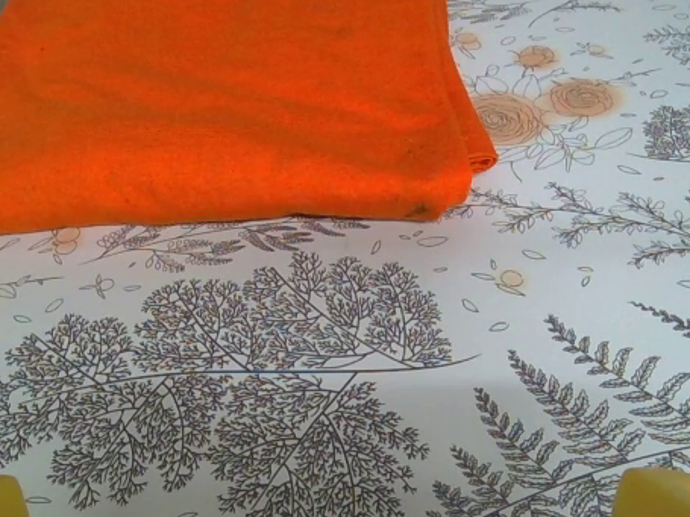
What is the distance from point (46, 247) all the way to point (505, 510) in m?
0.195

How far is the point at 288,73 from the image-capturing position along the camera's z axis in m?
0.273

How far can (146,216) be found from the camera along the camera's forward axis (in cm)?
23.1

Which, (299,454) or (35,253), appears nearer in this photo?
(299,454)

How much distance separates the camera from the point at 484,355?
0.190m

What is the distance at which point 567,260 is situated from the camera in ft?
0.706

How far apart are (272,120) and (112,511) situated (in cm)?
15.8

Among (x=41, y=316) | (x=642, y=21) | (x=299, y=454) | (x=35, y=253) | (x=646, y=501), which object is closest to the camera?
(x=646, y=501)

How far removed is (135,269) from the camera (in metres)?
0.223

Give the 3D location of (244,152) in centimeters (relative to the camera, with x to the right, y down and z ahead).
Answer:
(-3.8, -4.0, 22.4)

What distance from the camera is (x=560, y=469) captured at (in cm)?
16.5

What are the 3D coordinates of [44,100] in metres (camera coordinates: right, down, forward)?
(-0.138, -0.073, 0.265)

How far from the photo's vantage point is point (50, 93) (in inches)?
10.63

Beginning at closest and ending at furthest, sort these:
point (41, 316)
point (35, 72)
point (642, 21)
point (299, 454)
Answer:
point (299, 454) → point (41, 316) → point (35, 72) → point (642, 21)

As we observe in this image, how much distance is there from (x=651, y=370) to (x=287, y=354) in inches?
4.44

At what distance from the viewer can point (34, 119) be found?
10.02 inches

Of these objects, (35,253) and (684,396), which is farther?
(35,253)

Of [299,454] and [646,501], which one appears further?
[299,454]

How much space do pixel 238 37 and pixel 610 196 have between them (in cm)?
18.8

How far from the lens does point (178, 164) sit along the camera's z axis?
222mm

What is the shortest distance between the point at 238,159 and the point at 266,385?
0.087 m

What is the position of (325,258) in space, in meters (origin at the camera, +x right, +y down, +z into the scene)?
(-0.008, 0.000, 0.221)

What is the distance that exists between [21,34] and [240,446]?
0.255 metres
